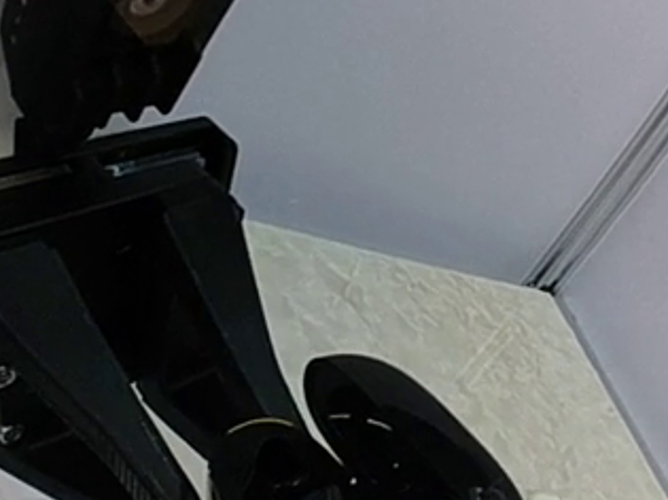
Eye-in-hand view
Input: What's the camera's distance to point column 66, row 185?
Output: about 154 mm
Input: What's the camera's distance to point column 374, row 3?
Output: about 601 mm
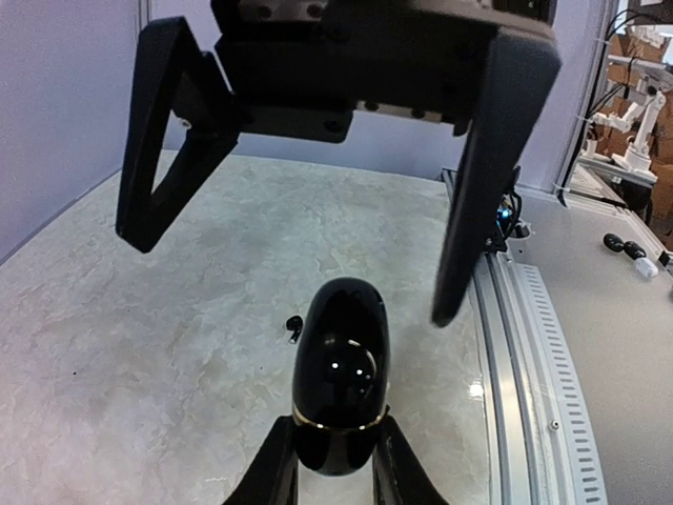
Input: What's the camera's distance to point column 81, row 406?
Output: about 265 mm
Input: What's the camera's distance to point column 192, row 175?
Output: about 129 mm
